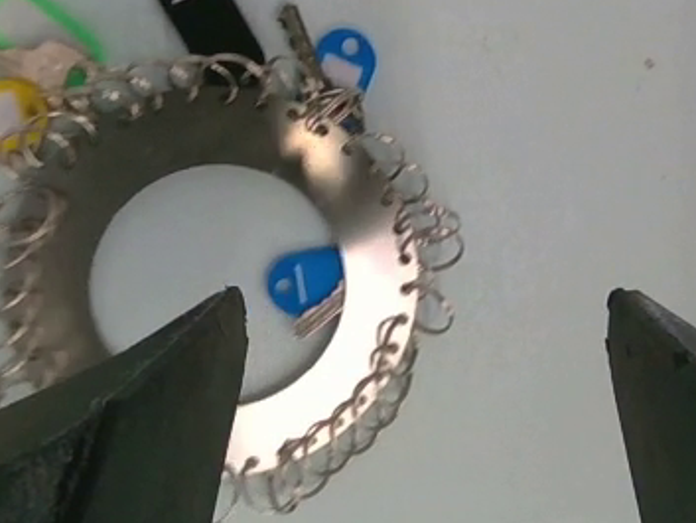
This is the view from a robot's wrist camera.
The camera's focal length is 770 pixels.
### If I'm looking through this camera, how far away is the green-tagged key at (6, 12)?
24.8 cm

### If I'm looking through this camera, how far away is the blue tag at (300, 279)?
28.2 cm

### The blue tag at (300, 279) width?
2.9 cm

